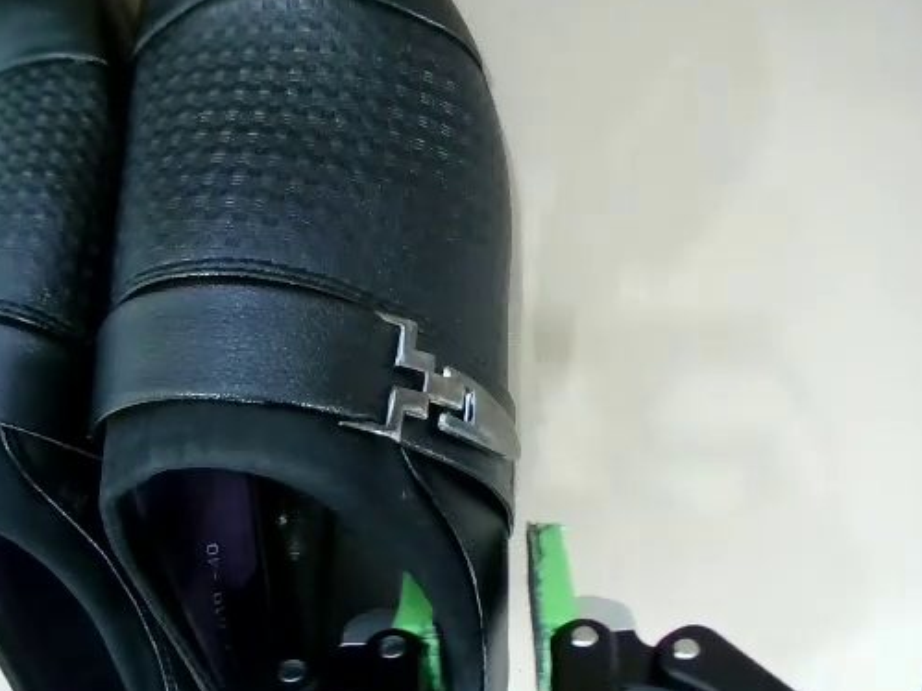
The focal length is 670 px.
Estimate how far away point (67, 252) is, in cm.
13.7
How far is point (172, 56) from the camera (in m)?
0.132
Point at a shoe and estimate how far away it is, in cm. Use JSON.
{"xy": [303, 416], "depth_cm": 10.9}
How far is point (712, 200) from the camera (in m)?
0.171
